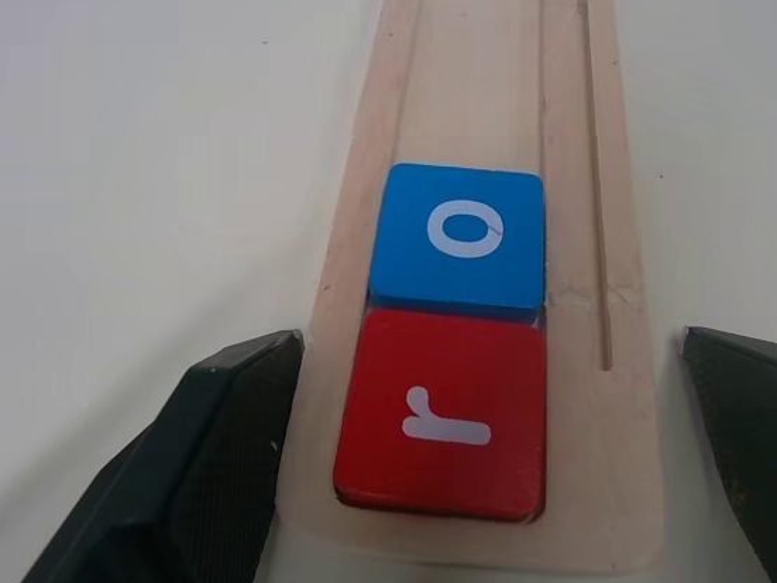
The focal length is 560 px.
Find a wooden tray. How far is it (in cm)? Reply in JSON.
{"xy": [495, 67], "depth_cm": 13.1}
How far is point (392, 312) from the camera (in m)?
0.09
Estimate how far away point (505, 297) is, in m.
0.09
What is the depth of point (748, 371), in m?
0.08
